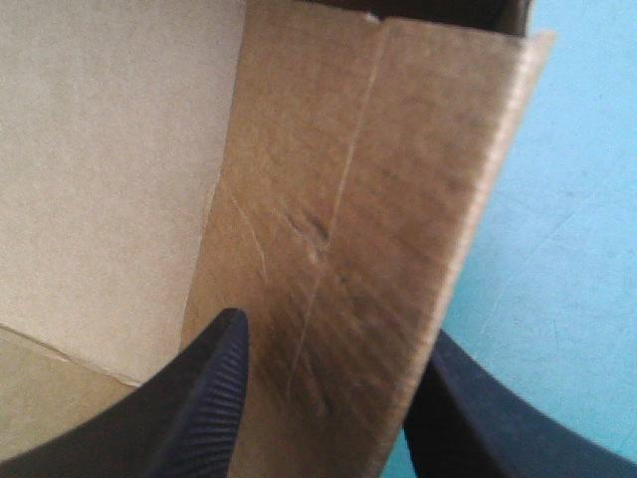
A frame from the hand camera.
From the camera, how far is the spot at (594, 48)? Approximately 19.6 cm
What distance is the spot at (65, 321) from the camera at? Approximately 23.3 cm
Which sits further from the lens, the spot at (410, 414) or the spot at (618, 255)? The spot at (618, 255)
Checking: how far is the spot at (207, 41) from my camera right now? Approximately 21.4 cm
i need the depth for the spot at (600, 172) Approximately 19.9 cm
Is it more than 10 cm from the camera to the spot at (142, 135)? Yes
